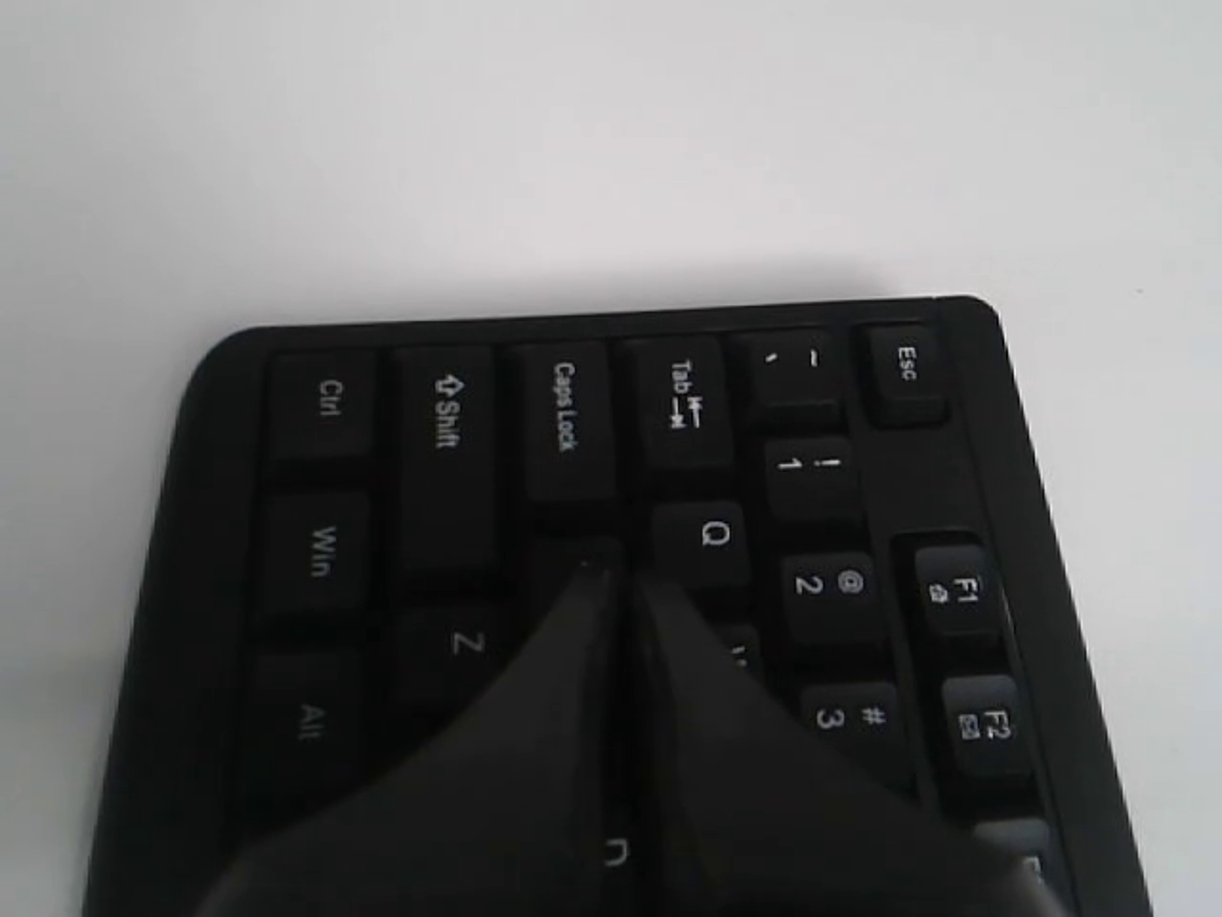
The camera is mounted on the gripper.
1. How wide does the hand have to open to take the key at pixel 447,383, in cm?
Approximately 1.5 cm.
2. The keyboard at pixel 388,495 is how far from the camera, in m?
Approximately 0.145 m.
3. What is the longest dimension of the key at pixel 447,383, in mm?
Approximately 38 mm.
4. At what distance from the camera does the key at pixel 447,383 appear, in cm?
Approximately 15.2 cm.
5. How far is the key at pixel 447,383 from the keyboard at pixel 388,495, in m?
Approximately 0.020 m.
